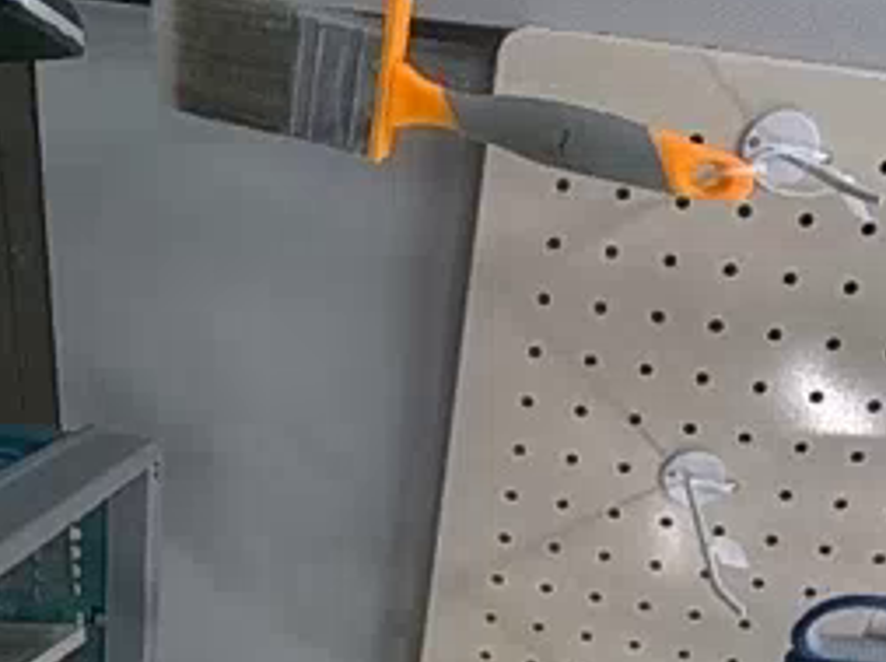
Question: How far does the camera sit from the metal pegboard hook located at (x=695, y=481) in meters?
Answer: about 0.408 meters

